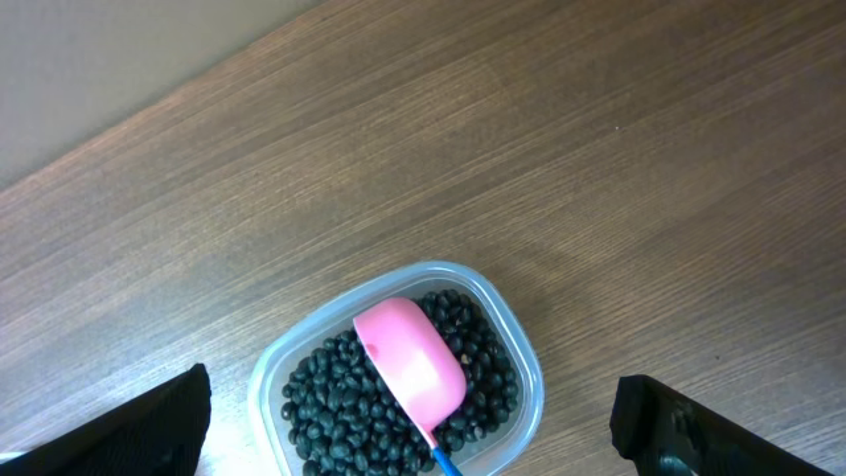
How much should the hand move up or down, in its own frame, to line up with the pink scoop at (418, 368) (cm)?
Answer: Down: 8 centimetres.
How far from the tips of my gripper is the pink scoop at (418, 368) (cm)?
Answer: 12 centimetres.
